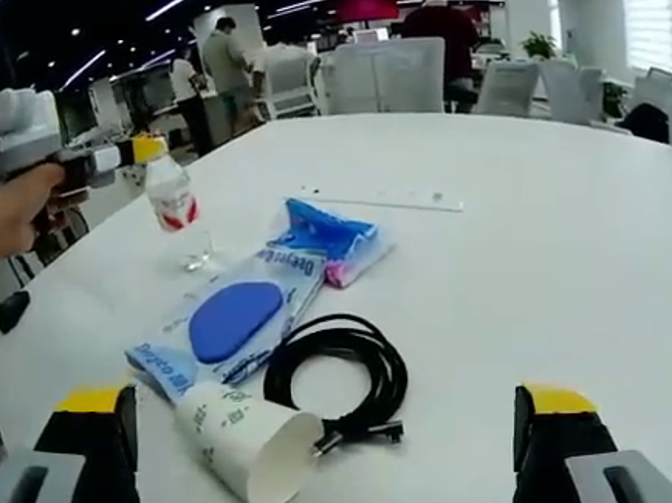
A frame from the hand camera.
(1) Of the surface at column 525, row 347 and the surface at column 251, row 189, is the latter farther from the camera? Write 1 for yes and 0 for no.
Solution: 1
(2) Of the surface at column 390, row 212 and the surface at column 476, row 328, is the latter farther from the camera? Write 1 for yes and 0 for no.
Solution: 0
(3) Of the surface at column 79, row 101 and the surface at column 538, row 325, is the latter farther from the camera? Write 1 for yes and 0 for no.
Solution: 0
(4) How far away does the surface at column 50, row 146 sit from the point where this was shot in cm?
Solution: 21.4 cm
